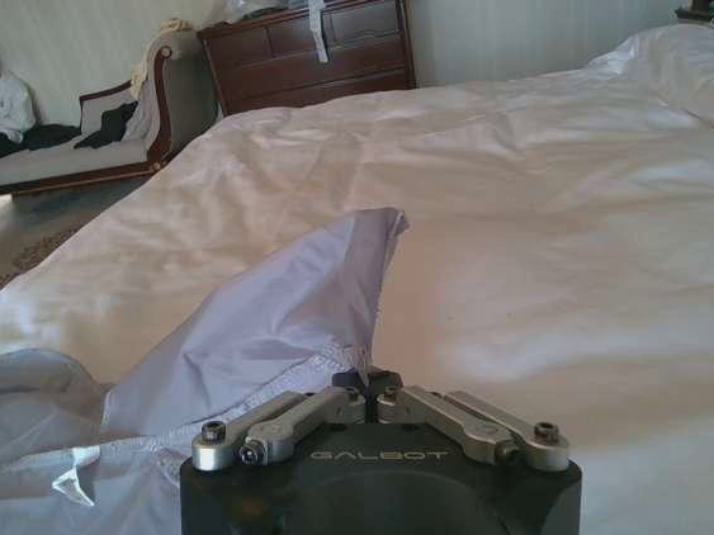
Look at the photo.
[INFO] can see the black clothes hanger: false
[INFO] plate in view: false
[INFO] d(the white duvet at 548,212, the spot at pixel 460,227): 0.104 metres
